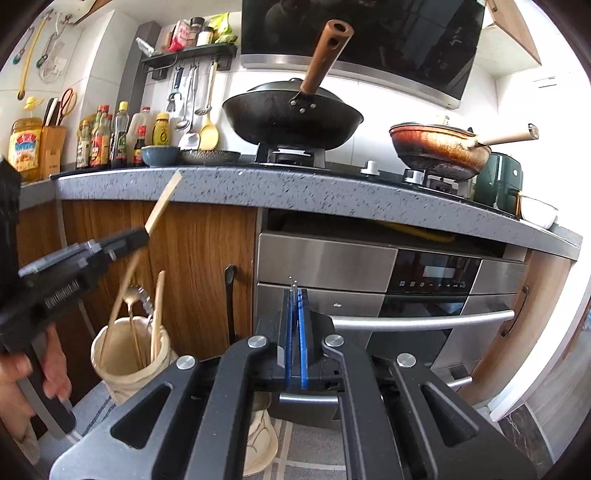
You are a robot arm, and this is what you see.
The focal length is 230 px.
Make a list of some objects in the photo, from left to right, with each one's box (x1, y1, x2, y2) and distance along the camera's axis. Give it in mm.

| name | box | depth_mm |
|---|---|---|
| beige utensil holder | [91, 316, 178, 405] | 116 |
| metal spoon | [123, 286, 144, 369] | 179 |
| blue bowl | [141, 145, 181, 167] | 512 |
| metal spoon | [175, 67, 195, 131] | 716 |
| yellow spatula | [199, 61, 219, 150] | 753 |
| black wok | [223, 20, 363, 150] | 391 |
| stainless steel oven | [255, 232, 526, 388] | 341 |
| brown frying pan | [389, 123, 539, 181] | 415 |

